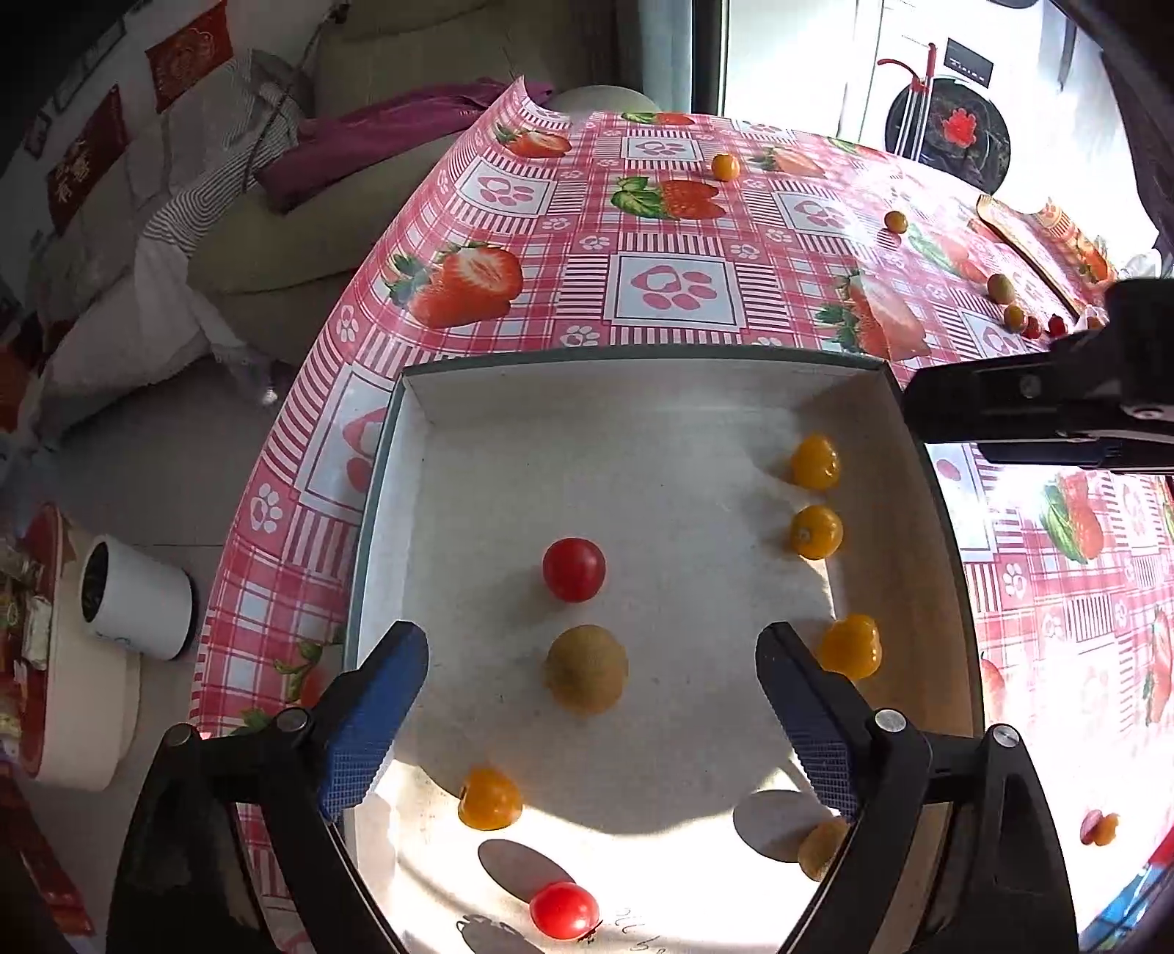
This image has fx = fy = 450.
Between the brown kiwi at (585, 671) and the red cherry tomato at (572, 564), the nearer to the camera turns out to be the brown kiwi.
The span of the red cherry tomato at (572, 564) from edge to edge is 2.1 cm.
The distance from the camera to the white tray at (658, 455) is 18.1 cm.
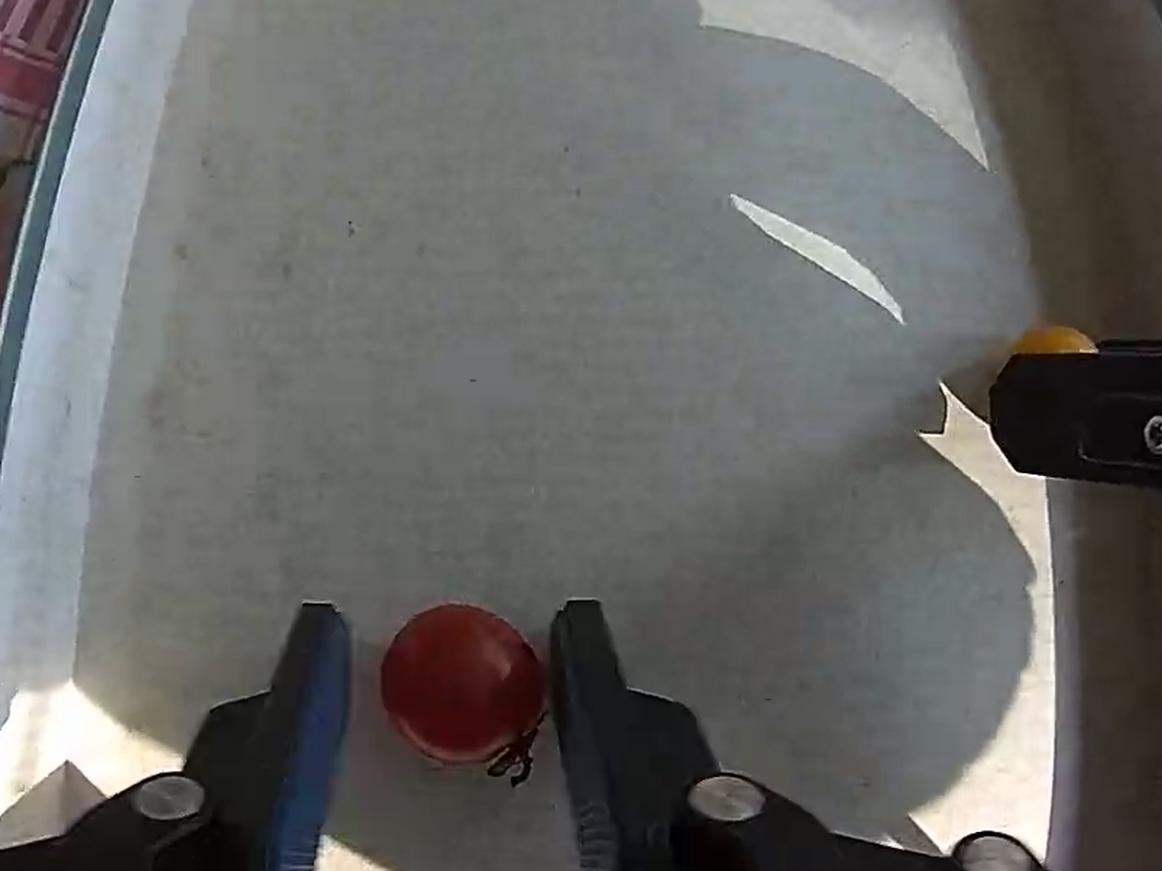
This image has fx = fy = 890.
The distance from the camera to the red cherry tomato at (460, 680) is 11.2 cm.
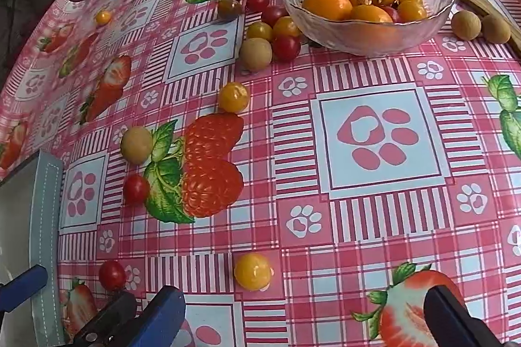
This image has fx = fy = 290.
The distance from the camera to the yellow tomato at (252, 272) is 14.2 cm.
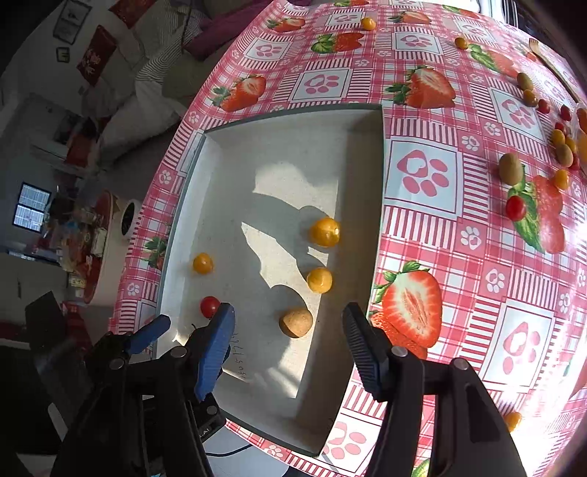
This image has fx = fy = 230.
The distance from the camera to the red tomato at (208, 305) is 20.1 cm.
